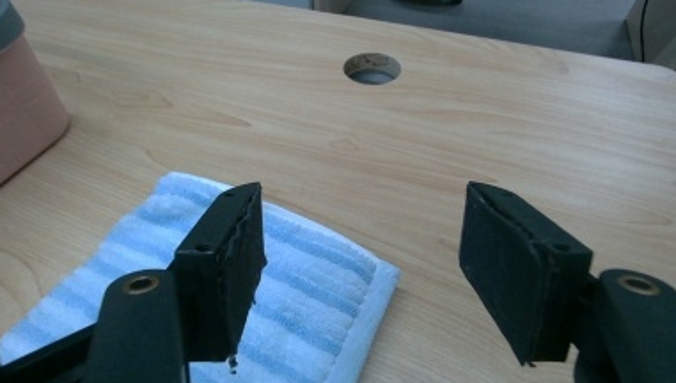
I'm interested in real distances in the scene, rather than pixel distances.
The distance separating the point at column 458, row 125 and the point at column 588, row 298 is roughly 226 mm.
The z-distance from the camera to the point at column 458, row 125 is 281 mm.
A string stretched from the point at column 547, row 162 to the point at column 54, row 307 would measure 289 mm.
Looking through the camera, the point at column 346, row 45 is about 356 mm away.
The point at column 449, row 6 has a depth from the camera of 1622 mm.
The distance of the point at column 387, row 137 from the point at column 449, row 6 is about 1603 mm.
